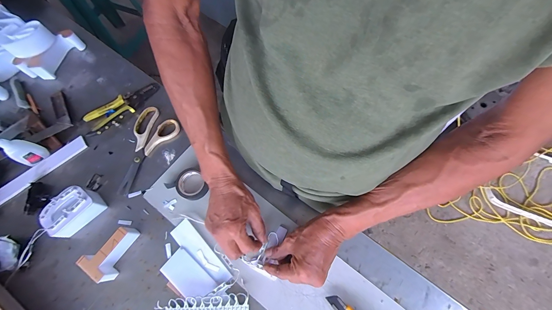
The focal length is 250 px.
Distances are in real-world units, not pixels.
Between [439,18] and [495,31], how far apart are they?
3.6 centimetres

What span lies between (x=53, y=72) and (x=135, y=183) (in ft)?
1.228

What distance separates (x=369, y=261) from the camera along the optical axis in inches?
17.20

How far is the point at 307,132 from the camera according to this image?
0.277 metres

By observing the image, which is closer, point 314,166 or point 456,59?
point 456,59

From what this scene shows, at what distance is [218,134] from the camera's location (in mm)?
381

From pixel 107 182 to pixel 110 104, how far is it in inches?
6.84

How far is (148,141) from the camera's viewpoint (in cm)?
52.4

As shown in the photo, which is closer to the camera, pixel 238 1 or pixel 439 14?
pixel 439 14

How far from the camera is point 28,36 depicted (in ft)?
1.789

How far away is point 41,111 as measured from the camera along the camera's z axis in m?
0.558

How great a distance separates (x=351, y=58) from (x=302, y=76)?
0.194 feet

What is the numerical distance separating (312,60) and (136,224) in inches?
17.00

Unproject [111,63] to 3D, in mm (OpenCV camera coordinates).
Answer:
(-394, -221, 609)

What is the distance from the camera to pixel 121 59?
2.002 ft

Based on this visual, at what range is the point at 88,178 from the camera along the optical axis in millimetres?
502

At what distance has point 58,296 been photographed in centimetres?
43.5

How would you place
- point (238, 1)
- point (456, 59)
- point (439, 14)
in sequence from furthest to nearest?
point (238, 1) → point (456, 59) → point (439, 14)

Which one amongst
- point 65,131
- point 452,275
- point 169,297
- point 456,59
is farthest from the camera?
point 452,275

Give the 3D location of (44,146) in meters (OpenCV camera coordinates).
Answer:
(-0.471, -0.018, 0.518)

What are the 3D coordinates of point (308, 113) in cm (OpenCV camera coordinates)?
(3.4, -4.3, 26.5)

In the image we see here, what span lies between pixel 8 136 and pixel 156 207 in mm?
360

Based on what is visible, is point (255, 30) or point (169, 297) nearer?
point (255, 30)
